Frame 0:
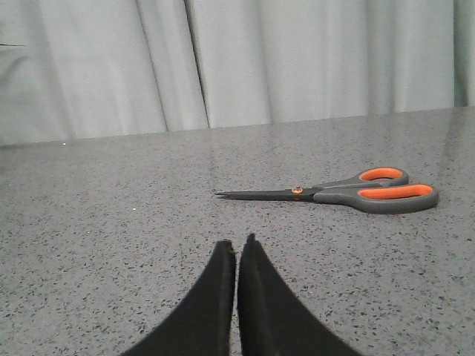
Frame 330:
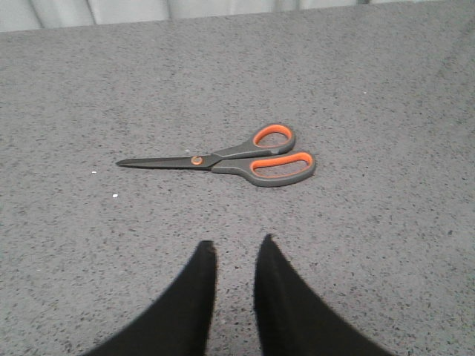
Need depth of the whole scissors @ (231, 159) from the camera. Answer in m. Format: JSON {"estimate_m": 0.375}
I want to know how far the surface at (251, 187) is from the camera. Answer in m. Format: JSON {"estimate_m": 0.363}
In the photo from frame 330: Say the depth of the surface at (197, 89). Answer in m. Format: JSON {"estimate_m": 0.449}
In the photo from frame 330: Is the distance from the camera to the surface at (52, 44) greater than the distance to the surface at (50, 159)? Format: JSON {"estimate": true}
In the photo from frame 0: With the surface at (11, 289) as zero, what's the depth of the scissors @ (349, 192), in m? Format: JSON {"estimate_m": 0.069}
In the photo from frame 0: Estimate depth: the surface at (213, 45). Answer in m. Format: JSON {"estimate_m": 0.560}
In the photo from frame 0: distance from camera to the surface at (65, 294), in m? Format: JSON {"estimate_m": 0.256}
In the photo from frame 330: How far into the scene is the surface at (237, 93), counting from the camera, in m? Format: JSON {"estimate_m": 0.447}
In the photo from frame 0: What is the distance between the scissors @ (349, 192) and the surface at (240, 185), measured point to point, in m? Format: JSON {"estimate_m": 0.117}
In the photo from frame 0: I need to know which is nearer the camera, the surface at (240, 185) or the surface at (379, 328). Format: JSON {"estimate": "surface at (379, 328)"}
